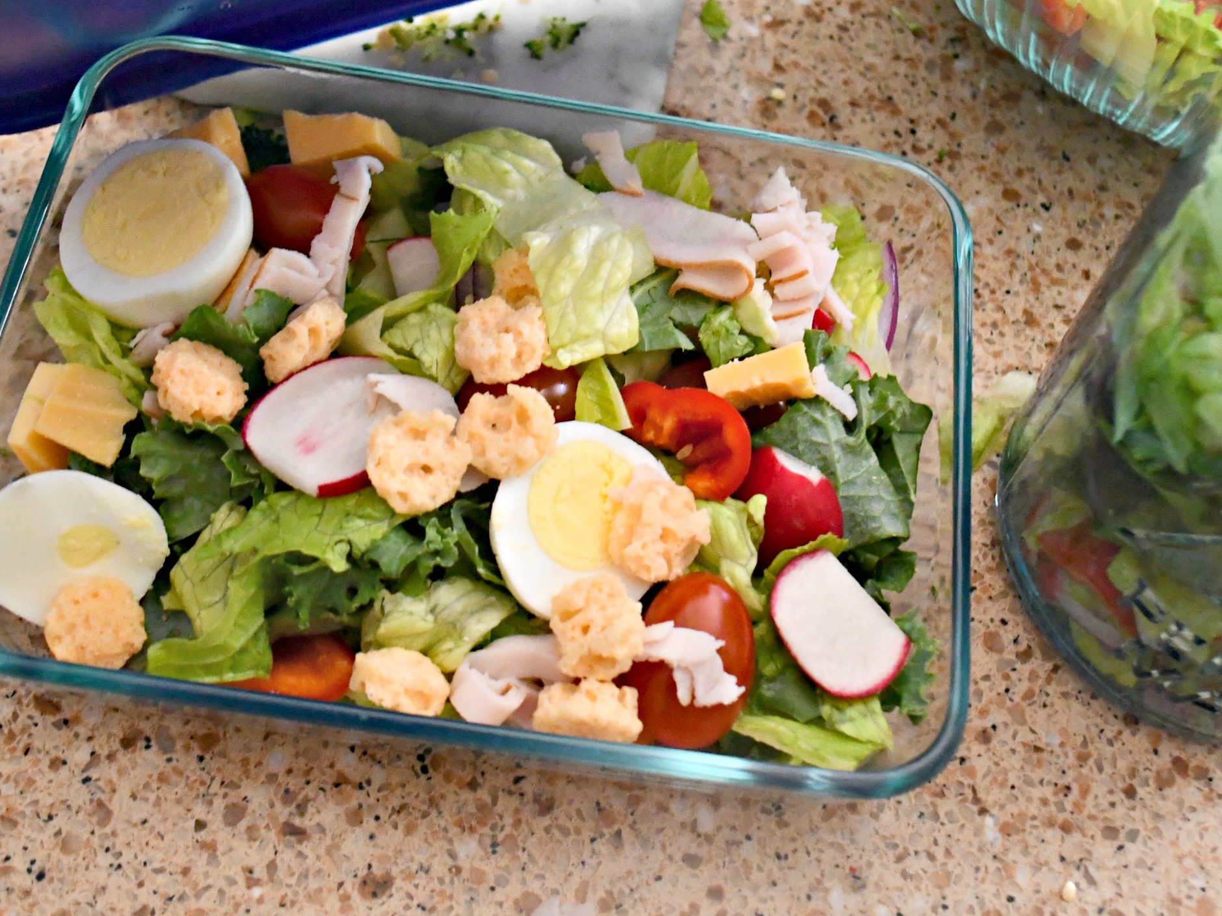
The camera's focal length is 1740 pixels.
Q: Give me the range from the camera to the cherry tomato at (x=660, y=677). Report lengths in metres. Number only.
A: 0.336
Q: From this vantage point, how far off is the radish slice at (x=319, y=425), in metres? Number only.
A: 0.355
Q: Judge whether the sliced hard boiled egg at (x=62, y=539) lies more than 0.1 meters away from the camera. (yes/no)
A: yes
Q: Is the spot at pixel (x=570, y=597) less than 0.2 meters away from where the picture was taken? (yes/no)
A: no
Q: how far between the sliced hard boiled egg at (x=62, y=539) and the cherry tomato at (x=660, y=677)
Report lengths in metres. Number only.
A: 0.119
